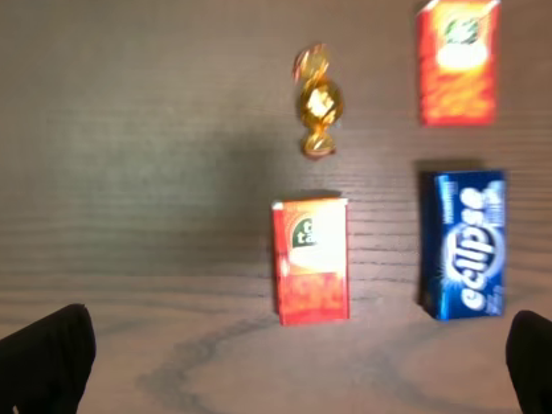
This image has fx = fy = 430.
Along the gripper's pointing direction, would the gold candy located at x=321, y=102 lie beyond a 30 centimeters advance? no
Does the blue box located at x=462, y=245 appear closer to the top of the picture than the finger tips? yes
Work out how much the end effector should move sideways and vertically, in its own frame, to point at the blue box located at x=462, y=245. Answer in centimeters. 7.7 centimeters to the right; 4.9 centimeters down
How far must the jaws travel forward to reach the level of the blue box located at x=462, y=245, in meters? roughly 0.108 meters
